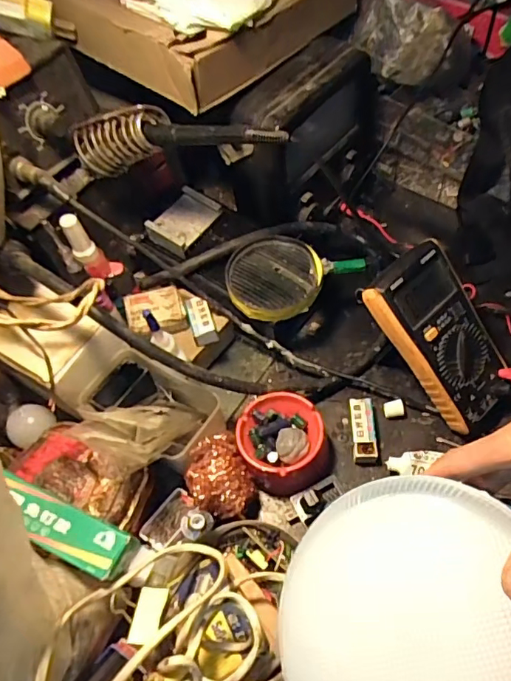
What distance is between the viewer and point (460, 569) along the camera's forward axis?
26.4 cm

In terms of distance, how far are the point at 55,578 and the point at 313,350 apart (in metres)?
0.321

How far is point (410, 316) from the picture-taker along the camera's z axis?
44.4cm

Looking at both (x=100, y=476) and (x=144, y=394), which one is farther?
(x=144, y=394)

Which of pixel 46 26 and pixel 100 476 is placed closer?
pixel 100 476

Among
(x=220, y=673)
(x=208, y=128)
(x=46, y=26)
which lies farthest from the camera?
(x=46, y=26)

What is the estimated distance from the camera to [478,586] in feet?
0.843

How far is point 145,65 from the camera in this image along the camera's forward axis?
0.476 metres

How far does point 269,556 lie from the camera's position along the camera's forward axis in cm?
40.1

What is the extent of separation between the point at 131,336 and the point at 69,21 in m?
0.289

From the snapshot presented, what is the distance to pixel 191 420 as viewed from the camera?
1.584 feet

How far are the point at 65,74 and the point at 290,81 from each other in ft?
0.653

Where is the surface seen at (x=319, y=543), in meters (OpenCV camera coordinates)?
(0.039, 0.124, 0.299)

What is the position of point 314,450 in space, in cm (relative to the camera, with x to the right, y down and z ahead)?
(5.4, 9.9, 44.5)

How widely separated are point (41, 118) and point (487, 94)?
460mm

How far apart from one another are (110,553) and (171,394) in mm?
185

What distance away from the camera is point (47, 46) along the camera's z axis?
494mm

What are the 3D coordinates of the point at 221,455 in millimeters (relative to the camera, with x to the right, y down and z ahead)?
(-28, 101, 441)

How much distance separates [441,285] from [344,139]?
0.218 metres

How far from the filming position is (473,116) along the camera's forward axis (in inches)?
22.88

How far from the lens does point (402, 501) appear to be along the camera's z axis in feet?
0.940

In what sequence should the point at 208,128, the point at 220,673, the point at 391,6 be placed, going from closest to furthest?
the point at 220,673, the point at 208,128, the point at 391,6

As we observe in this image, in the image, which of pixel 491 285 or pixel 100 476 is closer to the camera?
pixel 100 476
